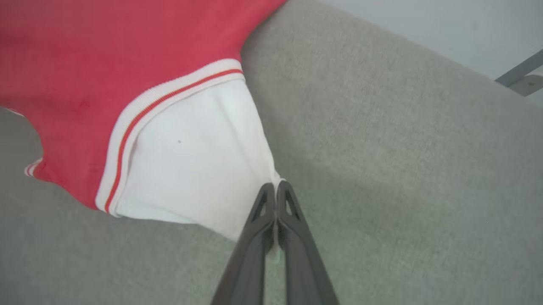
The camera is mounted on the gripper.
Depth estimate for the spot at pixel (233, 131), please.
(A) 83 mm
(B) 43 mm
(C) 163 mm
C
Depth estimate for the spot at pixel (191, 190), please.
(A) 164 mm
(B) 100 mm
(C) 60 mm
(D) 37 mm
A
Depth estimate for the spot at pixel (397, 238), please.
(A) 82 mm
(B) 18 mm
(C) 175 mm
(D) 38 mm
C
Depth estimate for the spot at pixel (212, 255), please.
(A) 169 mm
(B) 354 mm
A
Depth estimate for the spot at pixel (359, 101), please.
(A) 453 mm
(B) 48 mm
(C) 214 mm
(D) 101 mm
C
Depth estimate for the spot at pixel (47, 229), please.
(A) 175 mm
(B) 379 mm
A
